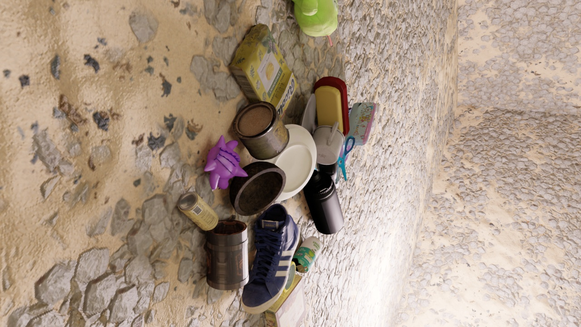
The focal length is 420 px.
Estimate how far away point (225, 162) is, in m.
0.718
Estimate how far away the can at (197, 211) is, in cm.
72.0
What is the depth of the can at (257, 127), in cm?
80.2
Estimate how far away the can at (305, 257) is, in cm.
113.7
